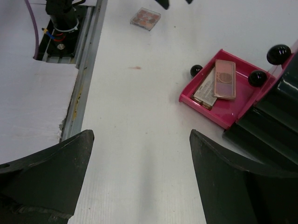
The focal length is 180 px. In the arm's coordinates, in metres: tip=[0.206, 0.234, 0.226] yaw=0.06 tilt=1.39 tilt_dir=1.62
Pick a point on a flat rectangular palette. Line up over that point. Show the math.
Flat rectangular palette: at (224, 79)
Going straight down, the gripper lands at: (138, 179)
Gap right in the image ≈ 0.183 m
Gap up in the image ≈ 0.207 m
Image right, in the arm's axes = (cos(yaw), sin(yaw)) = (cos(0.06), sin(0.06)) = (0.998, 0.060)
Image up, in the arm's axes = (-sin(yaw), cos(yaw)) = (-0.060, 0.998)
Move = gap right × image right + gap up × image up = 0.183 × (0.998, 0.060) + 0.207 × (-0.060, 0.998) = (0.170, 0.218) m
Goal = tip + move = (0.206, 0.234) + (0.170, 0.218) = (0.376, 0.452) m
Length of the move = √(0.170² + 0.218²) = 0.276 m
Already lined up (within 0.02 m)? 0.276 ≥ 0.02, so no
